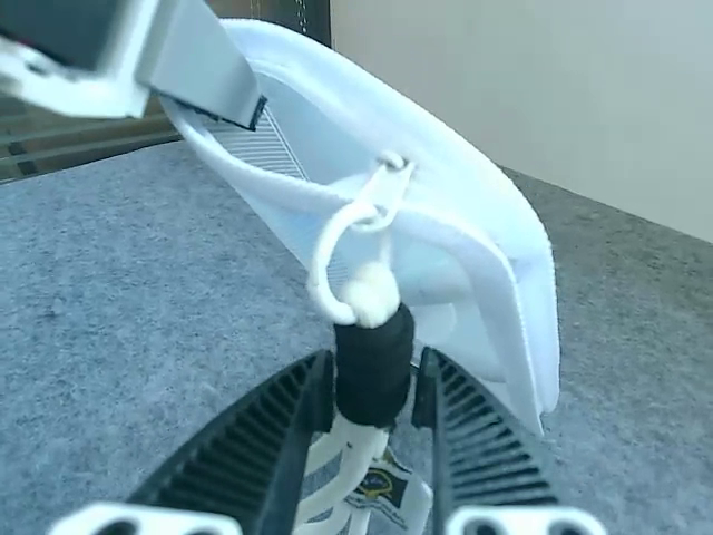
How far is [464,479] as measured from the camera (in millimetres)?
87

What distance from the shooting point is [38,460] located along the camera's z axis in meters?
0.238

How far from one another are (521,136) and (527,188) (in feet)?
0.223

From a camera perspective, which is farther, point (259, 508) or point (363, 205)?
point (363, 205)

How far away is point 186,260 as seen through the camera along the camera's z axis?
371mm

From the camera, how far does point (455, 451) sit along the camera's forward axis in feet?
0.309

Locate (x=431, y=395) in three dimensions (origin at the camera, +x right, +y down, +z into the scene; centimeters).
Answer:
(1.4, 3.0, 11.8)

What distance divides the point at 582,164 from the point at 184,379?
396mm

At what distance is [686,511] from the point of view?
0.726 ft

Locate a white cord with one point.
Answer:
(322, 262)

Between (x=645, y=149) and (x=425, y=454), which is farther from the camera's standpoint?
(x=645, y=149)

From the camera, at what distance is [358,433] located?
0.130 meters

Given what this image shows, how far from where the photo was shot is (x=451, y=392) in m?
0.114

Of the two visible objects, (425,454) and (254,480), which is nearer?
(254,480)

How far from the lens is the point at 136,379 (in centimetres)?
28.0

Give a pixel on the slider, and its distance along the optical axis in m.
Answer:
[390,173], 0.114 m

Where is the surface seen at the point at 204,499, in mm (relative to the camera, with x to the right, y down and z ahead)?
(-27, 38, 82)

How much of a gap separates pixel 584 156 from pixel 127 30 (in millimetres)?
450
